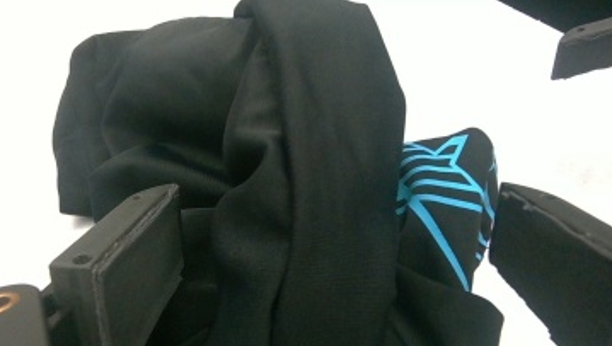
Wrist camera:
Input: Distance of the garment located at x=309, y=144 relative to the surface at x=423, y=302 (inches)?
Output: around 2.4 inches
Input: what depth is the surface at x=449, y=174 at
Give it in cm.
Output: around 11.9 centimetres
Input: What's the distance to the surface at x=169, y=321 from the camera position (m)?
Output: around 0.092 metres
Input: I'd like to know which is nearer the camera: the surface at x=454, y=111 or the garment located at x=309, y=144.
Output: the garment located at x=309, y=144
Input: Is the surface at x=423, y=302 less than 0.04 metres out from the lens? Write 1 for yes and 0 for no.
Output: 0
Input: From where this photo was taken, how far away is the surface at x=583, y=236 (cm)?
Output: around 6.9 centimetres
